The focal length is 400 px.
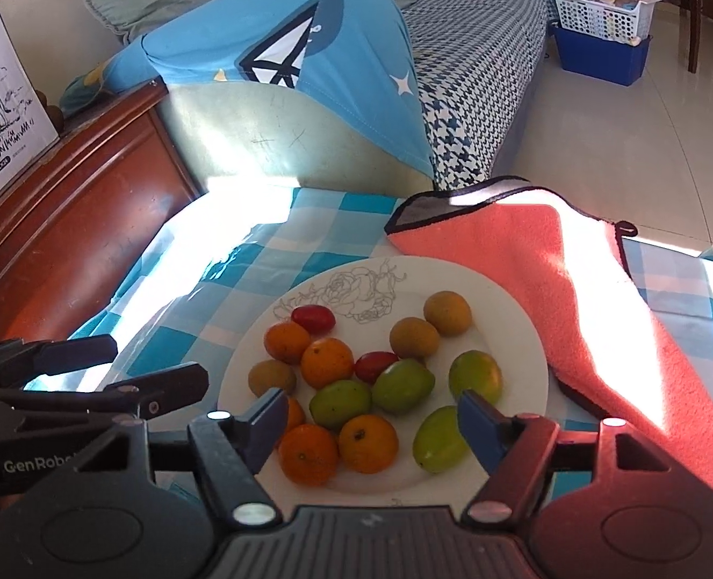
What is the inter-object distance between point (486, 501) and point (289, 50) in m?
0.363

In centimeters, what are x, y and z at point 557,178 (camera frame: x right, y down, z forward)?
(50.1, -28.3, 88.4)

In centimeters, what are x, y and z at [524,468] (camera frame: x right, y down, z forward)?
(3.3, 3.5, 6.7)

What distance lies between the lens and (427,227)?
1.041 ft

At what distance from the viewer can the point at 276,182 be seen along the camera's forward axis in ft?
1.477

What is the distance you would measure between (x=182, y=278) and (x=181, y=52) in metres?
0.249

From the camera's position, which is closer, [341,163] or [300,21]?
[300,21]

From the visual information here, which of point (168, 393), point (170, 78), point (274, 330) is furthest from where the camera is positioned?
point (170, 78)

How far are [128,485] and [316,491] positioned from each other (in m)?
0.156

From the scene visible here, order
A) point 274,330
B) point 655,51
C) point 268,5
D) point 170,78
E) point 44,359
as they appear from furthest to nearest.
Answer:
point 655,51, point 170,78, point 268,5, point 274,330, point 44,359

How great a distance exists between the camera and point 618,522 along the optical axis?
0.149 ft

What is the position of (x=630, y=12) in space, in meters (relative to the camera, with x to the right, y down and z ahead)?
(0.952, -1.000, 0.900)

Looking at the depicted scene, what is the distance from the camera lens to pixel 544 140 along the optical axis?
100.9 centimetres

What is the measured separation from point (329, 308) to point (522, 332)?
0.446 feet

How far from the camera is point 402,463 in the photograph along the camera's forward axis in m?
0.196

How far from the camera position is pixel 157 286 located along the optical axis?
39.2cm

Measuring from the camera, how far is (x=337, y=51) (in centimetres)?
29.5

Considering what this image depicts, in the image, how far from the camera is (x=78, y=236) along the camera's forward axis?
361 millimetres

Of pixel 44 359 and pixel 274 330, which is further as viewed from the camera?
pixel 274 330

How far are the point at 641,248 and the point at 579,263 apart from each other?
90mm

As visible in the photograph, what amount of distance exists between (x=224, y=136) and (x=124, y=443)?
1.387 ft

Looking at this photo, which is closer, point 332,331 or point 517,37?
point 332,331

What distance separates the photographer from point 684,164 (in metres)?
0.806
